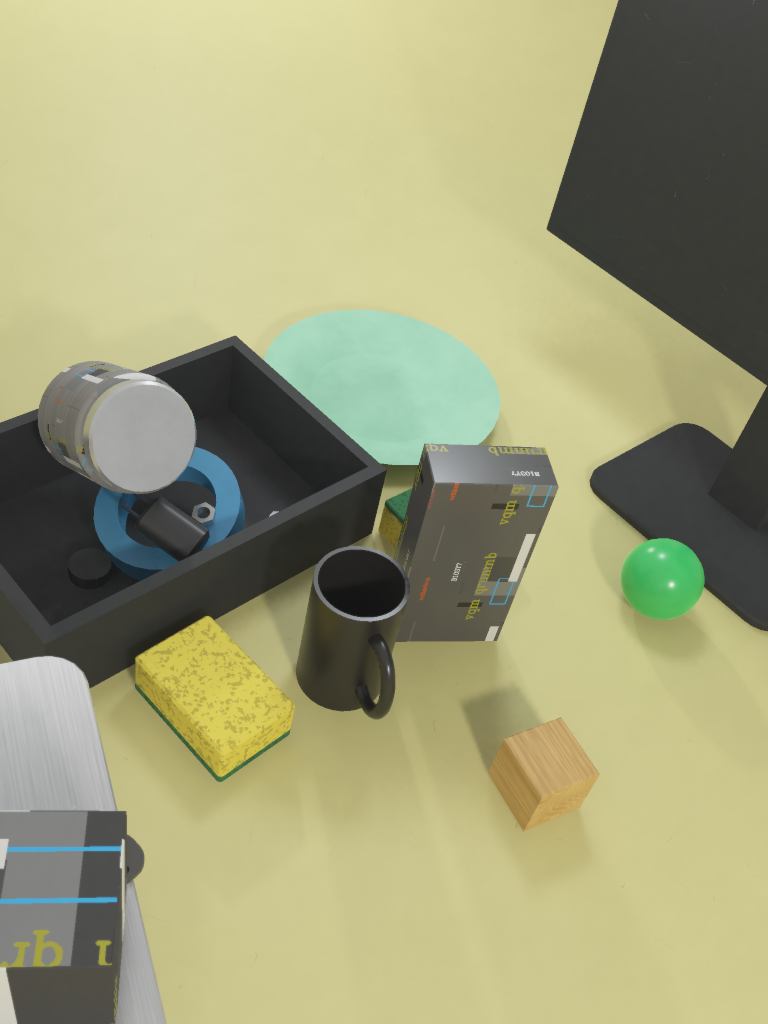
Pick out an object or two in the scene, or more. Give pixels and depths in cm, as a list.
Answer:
- ball (662, 579): 83.8 cm
- block (542, 773): 70.4 cm

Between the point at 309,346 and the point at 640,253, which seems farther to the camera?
the point at 309,346

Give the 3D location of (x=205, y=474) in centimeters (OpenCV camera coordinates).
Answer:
(-13.9, -2.9, 82.9)

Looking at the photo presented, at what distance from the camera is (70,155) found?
4.057 ft

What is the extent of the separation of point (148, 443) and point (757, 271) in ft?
1.643

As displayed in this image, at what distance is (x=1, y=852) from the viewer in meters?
0.430

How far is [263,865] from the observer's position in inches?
26.68

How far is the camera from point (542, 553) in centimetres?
91.5

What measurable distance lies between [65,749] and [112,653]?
0.621 feet

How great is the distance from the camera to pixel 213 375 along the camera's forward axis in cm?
92.8

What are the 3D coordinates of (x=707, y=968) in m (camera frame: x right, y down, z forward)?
(0.207, 0.292, 0.680)

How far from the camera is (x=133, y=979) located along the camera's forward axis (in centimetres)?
47.8

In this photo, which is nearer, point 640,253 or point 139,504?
point 139,504

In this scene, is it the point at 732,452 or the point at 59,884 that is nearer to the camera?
the point at 59,884

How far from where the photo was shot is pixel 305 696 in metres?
0.772

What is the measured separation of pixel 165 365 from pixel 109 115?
589mm

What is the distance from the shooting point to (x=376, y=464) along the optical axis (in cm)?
84.6

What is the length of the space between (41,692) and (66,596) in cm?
23.1
